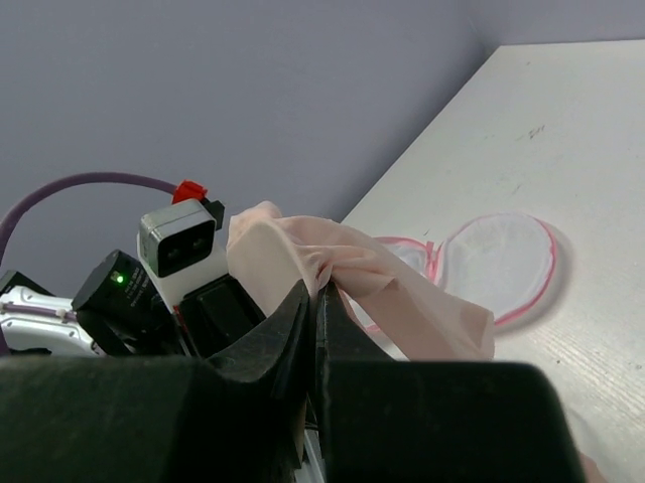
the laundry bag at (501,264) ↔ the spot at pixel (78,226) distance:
68.6 cm
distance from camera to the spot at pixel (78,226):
68.9 cm
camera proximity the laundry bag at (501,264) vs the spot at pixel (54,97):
The laundry bag at (501,264)
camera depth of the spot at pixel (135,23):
60.5 cm
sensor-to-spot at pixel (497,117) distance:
66.0 cm
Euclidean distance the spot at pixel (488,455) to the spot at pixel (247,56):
74.5 cm
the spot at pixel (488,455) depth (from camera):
2.9 cm
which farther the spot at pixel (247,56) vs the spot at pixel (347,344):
The spot at pixel (247,56)
